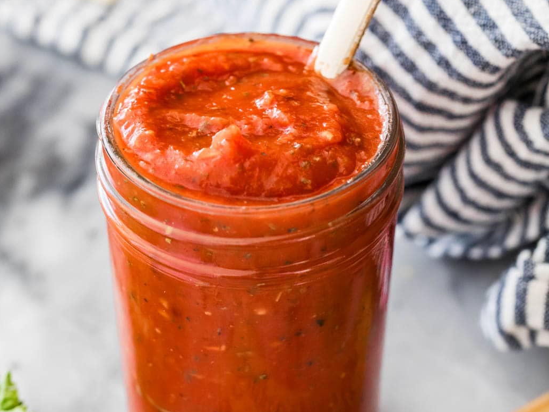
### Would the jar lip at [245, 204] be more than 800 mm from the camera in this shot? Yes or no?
no

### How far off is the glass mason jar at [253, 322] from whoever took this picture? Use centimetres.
I'd say 37.5 cm.

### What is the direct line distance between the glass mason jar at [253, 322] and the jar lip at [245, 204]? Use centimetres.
Roughly 3.0 cm in a straight line.

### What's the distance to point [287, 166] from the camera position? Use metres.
It's 0.367 m away.

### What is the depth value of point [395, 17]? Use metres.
Its depth is about 0.448 m.

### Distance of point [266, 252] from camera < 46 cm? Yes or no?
yes

